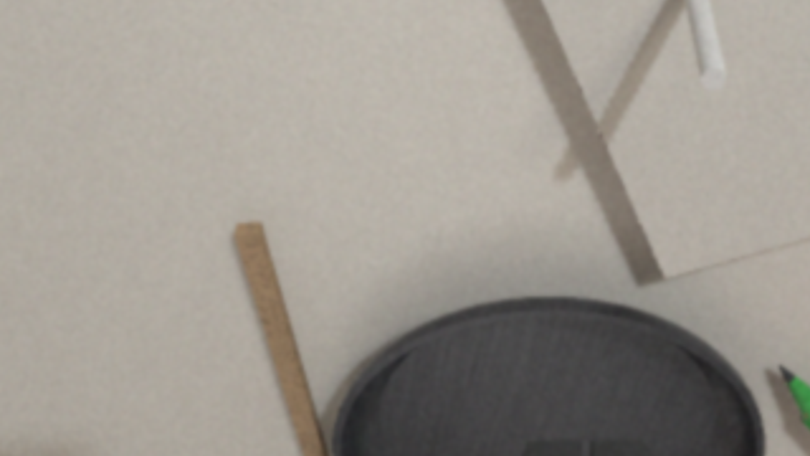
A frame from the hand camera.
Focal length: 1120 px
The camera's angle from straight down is 41°.
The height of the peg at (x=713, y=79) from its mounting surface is 4.8 cm.
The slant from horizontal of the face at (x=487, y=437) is 0°.
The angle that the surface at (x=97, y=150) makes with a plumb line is 90°.
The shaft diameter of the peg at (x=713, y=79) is 0.6 cm.
